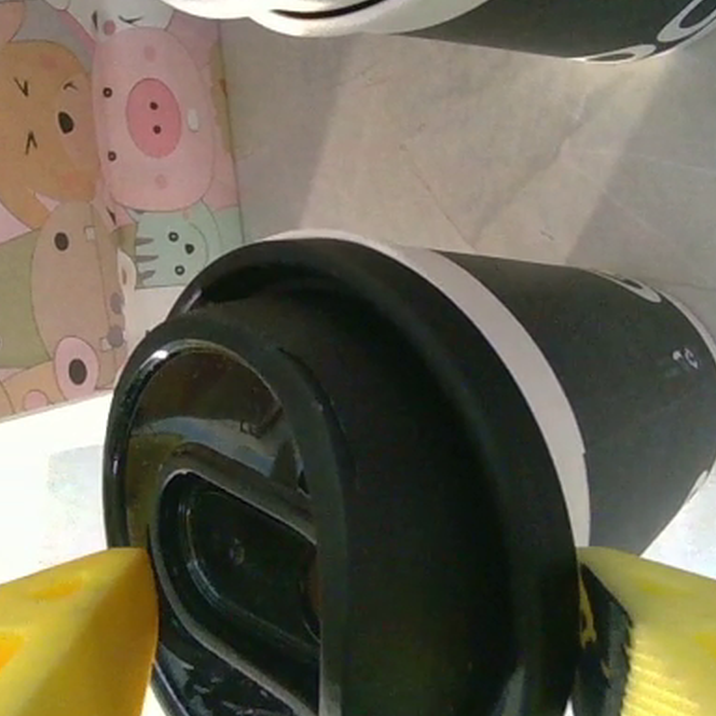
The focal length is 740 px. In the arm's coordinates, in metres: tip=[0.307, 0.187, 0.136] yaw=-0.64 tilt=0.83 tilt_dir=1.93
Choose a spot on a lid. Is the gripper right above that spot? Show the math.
Lid: pixel (371, 496)
Where the gripper would land: (355, 586)
Error right in the image ≈ 0.006 m
Error up in the image ≈ 0.014 m
Image right, in the arm's axes = (cos(yaw), sin(yaw)) = (cos(-0.64), sin(-0.64)) = (0.802, -0.597)
Image up, in the arm's axes = (-sin(yaw), cos(yaw)) = (0.597, 0.802)
Move = error right × image right + error up × image up = 0.006 × (0.802, -0.597) + 0.014 × (0.597, 0.802) = (0.013, 0.008) m
Target = tip + move = (0.307, 0.187) + (0.013, 0.008) = (0.320, 0.195) m
Distance to move = √(0.013² + 0.008²) = 0.015 m
Lined up (within 0.02 m)? 0.015 < 0.02, so yes
